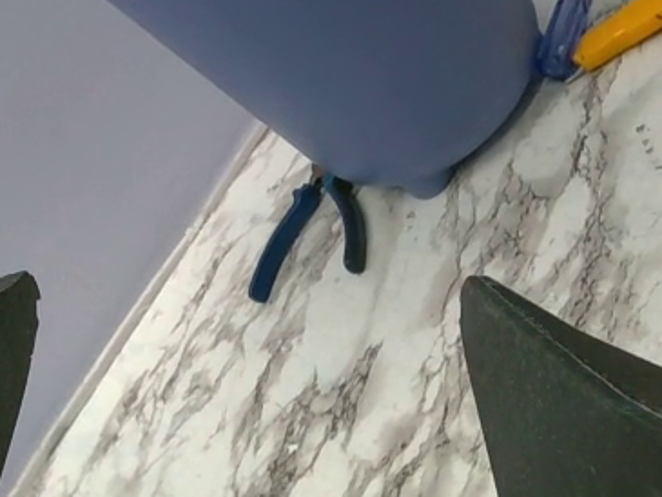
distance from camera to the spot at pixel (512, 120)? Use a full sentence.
The spot at pixel (512, 120) lies at roughly 51.4 centimeters from the camera.
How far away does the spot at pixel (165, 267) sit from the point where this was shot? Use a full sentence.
The spot at pixel (165, 267) lies at roughly 75.7 centimeters from the camera.
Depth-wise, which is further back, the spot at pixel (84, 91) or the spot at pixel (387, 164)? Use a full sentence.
From the camera's viewpoint, the farther of the spot at pixel (84, 91) and the spot at pixel (387, 164) is the spot at pixel (84, 91).
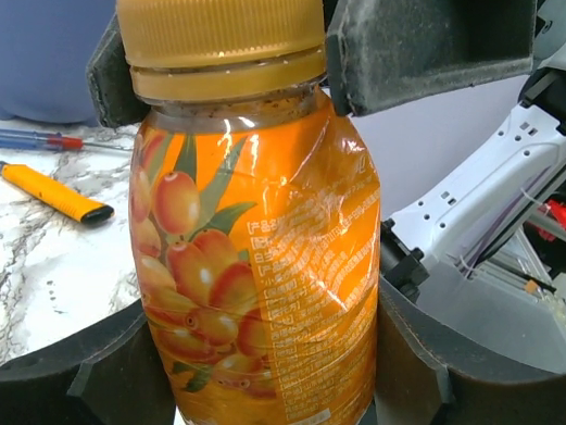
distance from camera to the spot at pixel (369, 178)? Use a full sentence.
The spot at pixel (369, 178) lies at roughly 10.0 centimeters from the camera.
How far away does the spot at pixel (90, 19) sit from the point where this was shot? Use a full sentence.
The spot at pixel (90, 19) lies at roughly 50.7 centimeters from the camera.
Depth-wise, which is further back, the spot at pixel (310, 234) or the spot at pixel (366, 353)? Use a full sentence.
From the camera's viewpoint, the farther of the spot at pixel (310, 234) and the spot at pixel (366, 353) is the spot at pixel (366, 353).
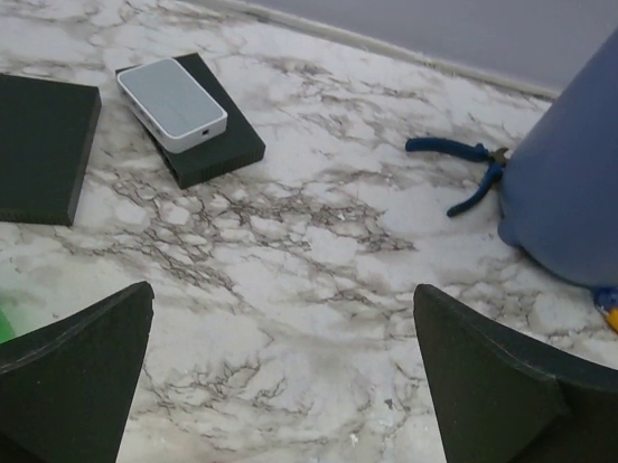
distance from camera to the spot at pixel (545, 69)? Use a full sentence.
The spot at pixel (545, 69) lies at roughly 70.1 centimeters from the camera.
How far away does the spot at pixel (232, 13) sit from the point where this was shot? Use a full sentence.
The spot at pixel (232, 13) lies at roughly 61.9 centimeters from the camera.
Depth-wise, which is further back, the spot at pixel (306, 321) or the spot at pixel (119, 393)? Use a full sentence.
From the camera's viewpoint, the farther of the spot at pixel (306, 321) and the spot at pixel (119, 393) is the spot at pixel (306, 321).
